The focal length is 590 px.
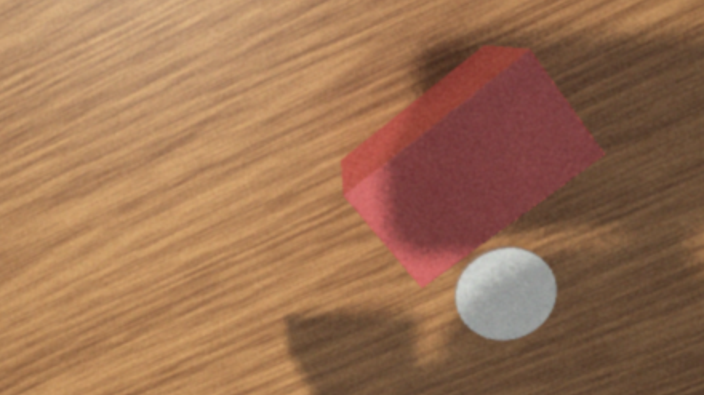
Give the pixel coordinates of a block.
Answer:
(466, 160)

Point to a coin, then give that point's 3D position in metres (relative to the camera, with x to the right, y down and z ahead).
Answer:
[504,293], at (0.038, 0.024, 0.147)

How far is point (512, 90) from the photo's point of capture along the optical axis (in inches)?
4.07

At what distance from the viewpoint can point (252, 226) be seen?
0.465 ft

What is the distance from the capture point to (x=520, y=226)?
0.144 metres

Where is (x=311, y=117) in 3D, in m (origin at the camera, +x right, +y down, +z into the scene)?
(-0.009, -0.019, 0.135)

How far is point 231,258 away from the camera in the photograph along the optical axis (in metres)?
0.144

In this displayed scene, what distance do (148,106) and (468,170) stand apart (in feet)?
0.245

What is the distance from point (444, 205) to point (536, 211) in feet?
0.145

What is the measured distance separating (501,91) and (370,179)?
1.09 inches

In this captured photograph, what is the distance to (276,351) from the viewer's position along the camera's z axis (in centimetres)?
15.1

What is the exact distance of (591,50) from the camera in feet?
0.437

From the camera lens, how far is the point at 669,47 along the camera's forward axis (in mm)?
134

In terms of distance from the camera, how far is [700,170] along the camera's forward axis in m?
0.142

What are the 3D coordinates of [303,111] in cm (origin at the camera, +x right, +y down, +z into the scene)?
(-1.1, -2.0, 13.5)
